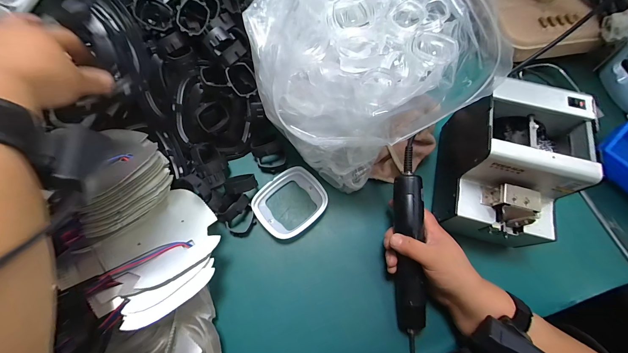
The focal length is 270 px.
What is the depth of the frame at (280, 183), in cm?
41.7
